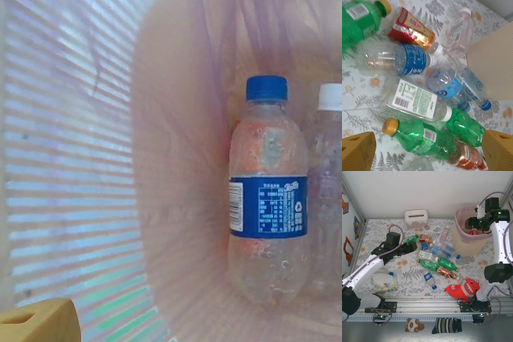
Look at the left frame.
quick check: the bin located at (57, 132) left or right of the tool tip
left

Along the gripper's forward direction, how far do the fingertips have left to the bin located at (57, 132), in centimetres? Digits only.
7.1

